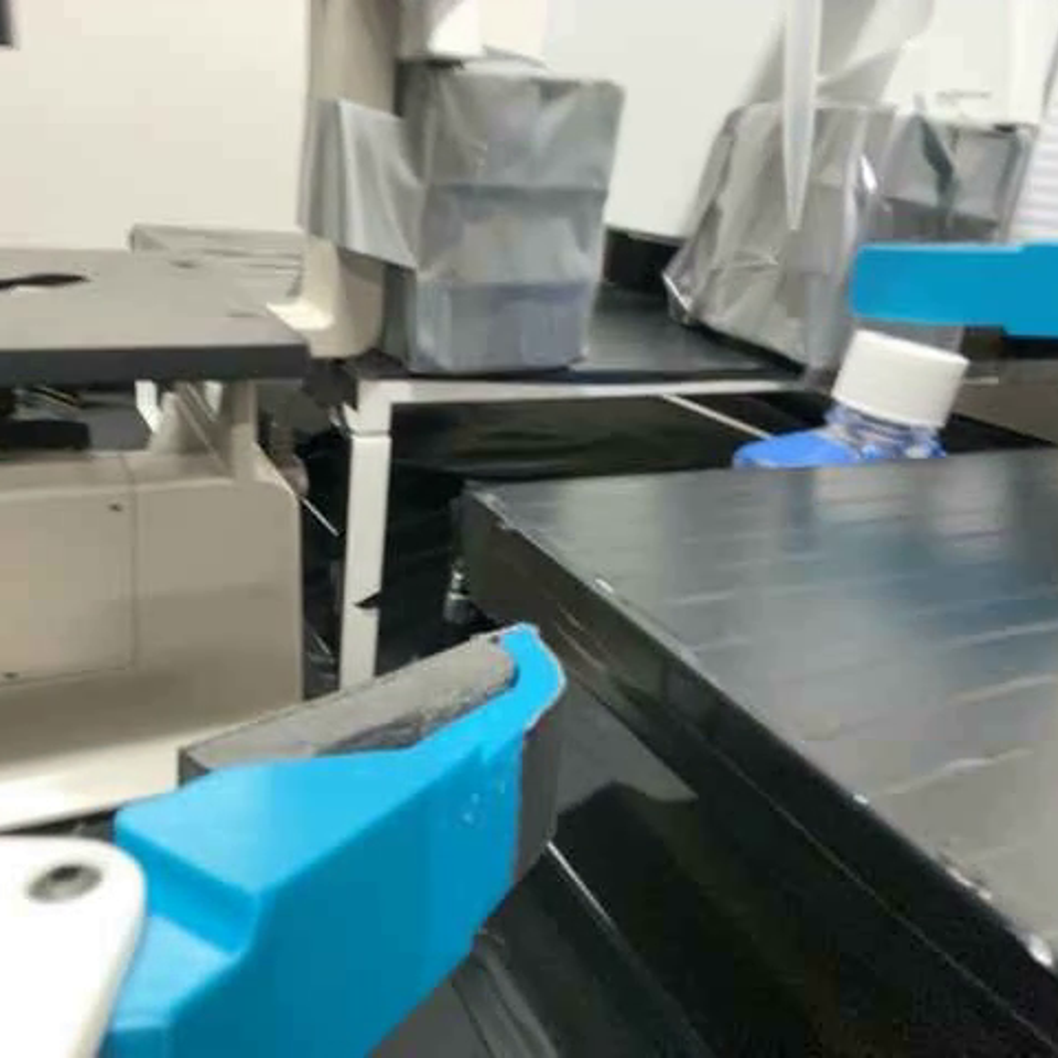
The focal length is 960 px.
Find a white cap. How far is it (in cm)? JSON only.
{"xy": [898, 380], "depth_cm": 37.5}
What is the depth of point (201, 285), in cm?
37.8
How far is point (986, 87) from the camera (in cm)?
42.4
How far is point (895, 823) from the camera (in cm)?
14.5
